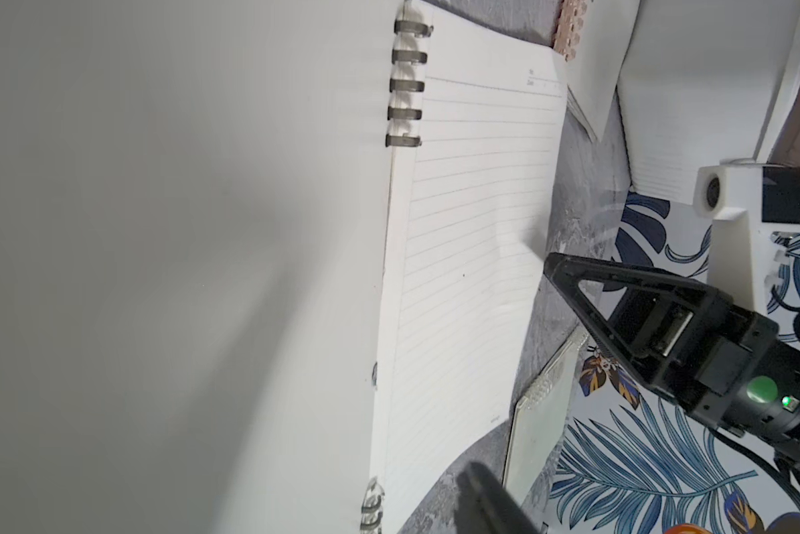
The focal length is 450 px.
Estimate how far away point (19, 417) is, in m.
0.101
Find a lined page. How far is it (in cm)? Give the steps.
Location: (474, 179)
Endpoints: (446, 467), (488, 31)
Apparent size = √((488 − 446)² + (467 − 31)²) = 438 px
True size ≈ 25.9 cm
Distance from the camera = focal length × true size / apparent size = 450 × 25.9 / 438 = 26.6 cm
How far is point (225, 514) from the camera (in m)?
0.075
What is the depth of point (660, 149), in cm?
53.1
